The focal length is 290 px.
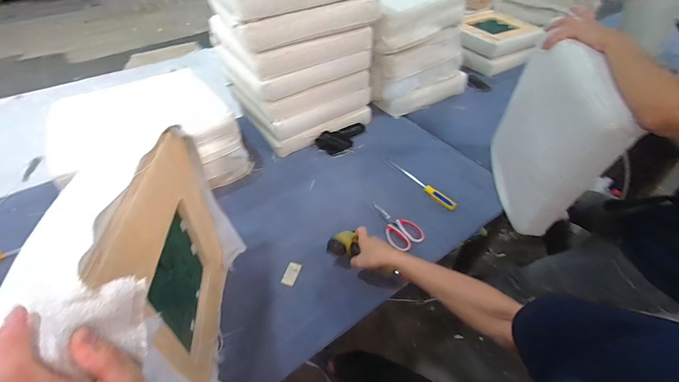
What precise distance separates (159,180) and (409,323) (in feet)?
4.335

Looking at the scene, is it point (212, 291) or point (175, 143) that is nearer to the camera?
point (175, 143)

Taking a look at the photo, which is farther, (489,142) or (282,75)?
(489,142)

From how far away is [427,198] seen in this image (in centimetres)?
93.8

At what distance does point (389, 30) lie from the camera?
40.82 inches

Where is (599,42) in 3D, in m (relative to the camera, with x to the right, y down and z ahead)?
(0.577, -0.329, 0.637)

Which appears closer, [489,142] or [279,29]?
[279,29]

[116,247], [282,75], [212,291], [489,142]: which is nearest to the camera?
[116,247]

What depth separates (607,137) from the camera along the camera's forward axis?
0.538 m

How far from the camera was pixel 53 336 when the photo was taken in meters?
0.229

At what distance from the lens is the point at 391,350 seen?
1358mm

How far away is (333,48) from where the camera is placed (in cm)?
94.4

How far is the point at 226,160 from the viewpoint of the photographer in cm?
88.4

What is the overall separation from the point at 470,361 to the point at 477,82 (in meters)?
1.340

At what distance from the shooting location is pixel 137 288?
27.0cm

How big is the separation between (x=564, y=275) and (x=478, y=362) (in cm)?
65.8

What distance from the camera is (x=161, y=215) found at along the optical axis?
44.3cm

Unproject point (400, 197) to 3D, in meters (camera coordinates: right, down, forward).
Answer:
(0.199, 0.022, 0.934)

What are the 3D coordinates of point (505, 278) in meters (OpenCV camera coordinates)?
(0.639, 0.337, 1.105)

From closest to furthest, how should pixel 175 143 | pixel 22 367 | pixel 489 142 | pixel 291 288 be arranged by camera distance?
pixel 22 367 < pixel 175 143 < pixel 291 288 < pixel 489 142

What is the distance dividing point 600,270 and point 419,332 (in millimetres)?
832

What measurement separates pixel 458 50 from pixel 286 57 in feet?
3.012

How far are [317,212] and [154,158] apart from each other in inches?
21.98
